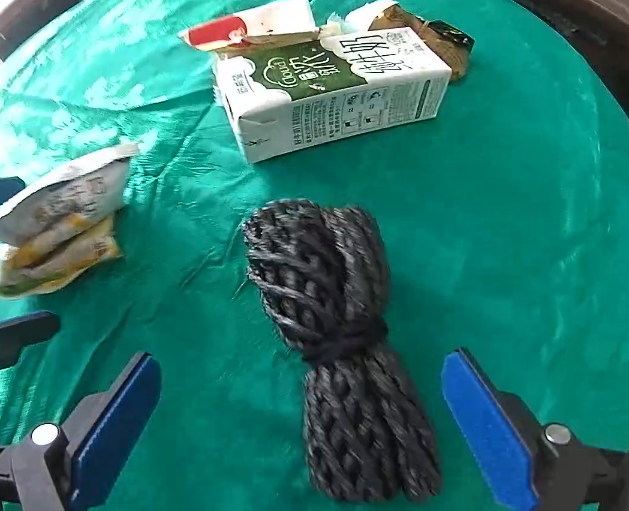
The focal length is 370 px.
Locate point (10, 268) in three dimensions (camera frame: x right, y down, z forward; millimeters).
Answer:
(-161, 7, 147)

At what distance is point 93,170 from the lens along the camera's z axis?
0.502 feet

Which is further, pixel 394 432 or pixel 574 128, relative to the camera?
pixel 574 128

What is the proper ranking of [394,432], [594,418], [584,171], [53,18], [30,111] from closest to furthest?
[394,432]
[594,418]
[584,171]
[30,111]
[53,18]

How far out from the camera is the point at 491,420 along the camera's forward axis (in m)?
0.080

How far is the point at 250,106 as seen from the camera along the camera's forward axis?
6.24 inches

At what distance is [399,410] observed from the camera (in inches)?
4.63

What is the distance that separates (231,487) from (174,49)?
0.954ft

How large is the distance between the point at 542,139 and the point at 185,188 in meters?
0.228

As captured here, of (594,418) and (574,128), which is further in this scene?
(574,128)

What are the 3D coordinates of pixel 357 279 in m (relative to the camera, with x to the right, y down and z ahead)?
(0.015, 0.008, 0.131)

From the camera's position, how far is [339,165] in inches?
7.65

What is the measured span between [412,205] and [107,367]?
17.4 cm

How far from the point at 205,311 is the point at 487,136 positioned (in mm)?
191

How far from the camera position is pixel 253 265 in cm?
14.0

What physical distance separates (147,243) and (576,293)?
9.19 inches

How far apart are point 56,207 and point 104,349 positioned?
7.3cm

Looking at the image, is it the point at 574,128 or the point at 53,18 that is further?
the point at 53,18

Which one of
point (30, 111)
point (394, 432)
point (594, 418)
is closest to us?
point (394, 432)

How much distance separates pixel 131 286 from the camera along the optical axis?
169 millimetres

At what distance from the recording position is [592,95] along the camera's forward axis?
0.746 feet

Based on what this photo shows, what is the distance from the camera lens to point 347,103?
0.572 feet

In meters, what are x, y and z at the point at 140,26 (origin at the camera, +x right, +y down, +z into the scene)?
(-0.154, -0.208, 0.259)
